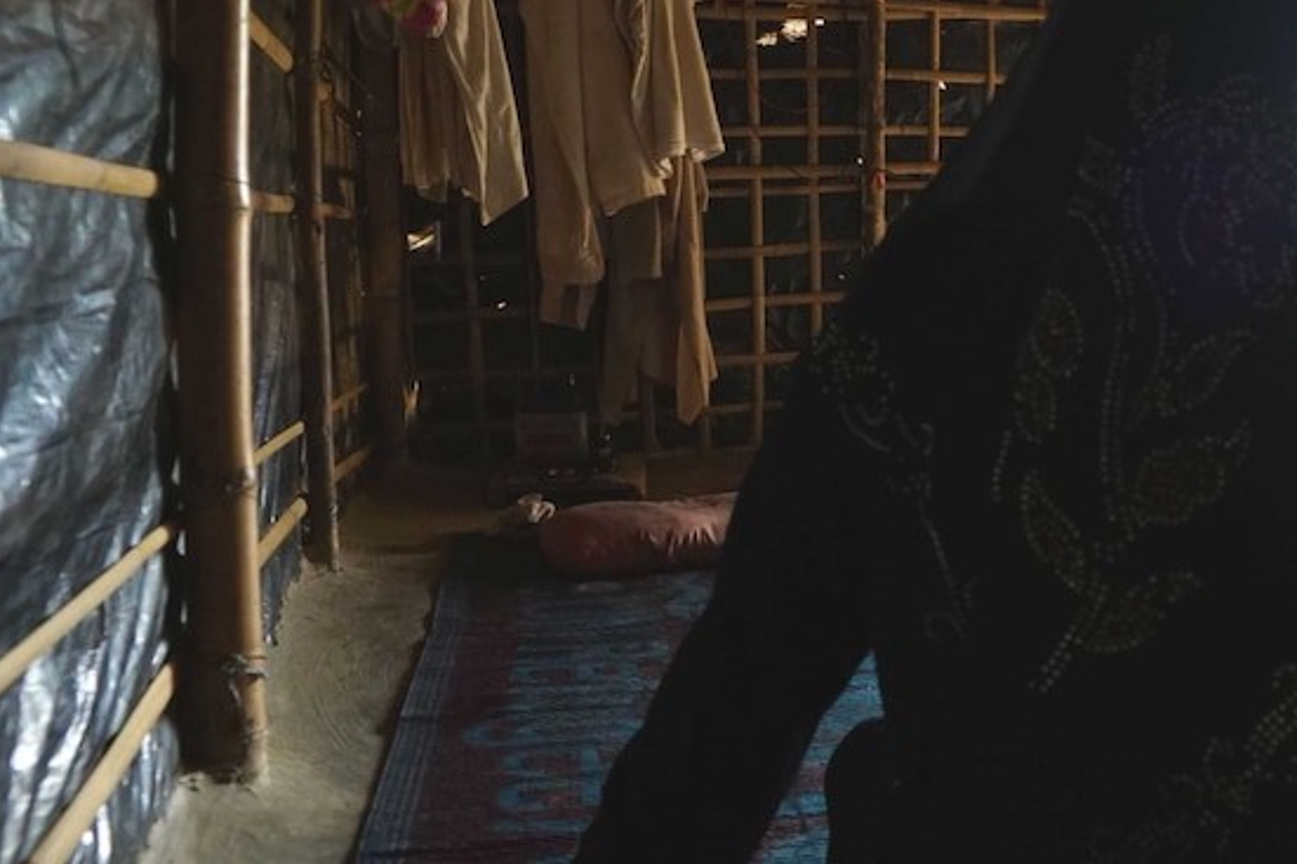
<question>camera to the hanging garment located at [667, 137] distance pls
I need it in metres. Answer in a sentence.</question>
<answer>From the lens, the hanging garment located at [667, 137] is about 4.41 metres away.</answer>
<question>What's nearer the camera in this picture, the hanging white shirt located at [577, 92] or the cushion on floor located at [636, 535]? Answer in a sentence.</question>
<answer>In the depth comparison of the hanging white shirt located at [577, 92] and the cushion on floor located at [636, 535], the closer one is the cushion on floor.</answer>
